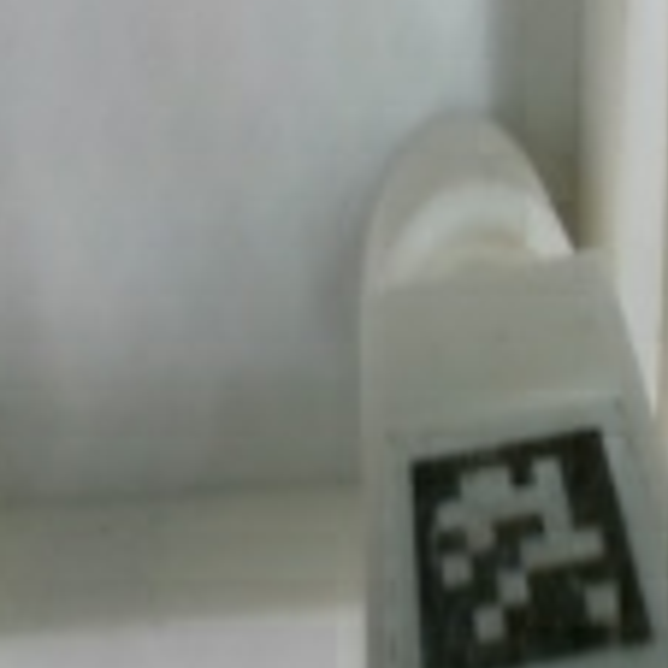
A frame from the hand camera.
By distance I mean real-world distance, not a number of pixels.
Kindly provide the distance between the point at 446,109 and the point at 2,73. Tell me briefly. -> I'd say 6.8 cm.
At what distance from the camera does the point at 446,109 appear? Tell me briefly. -> Depth: 14.9 cm.
How far off is the point at 239,186 from whoever took this picture? Tell me briefly. -> Depth: 15.2 cm.
Compute the depth of the point at 410,8 in camera coordinates. Tell me briefly. -> The depth is 14.6 cm.
Guess how far the point at 576,32 is from the lens. Tell me briefly. -> Maybe 14.6 cm.
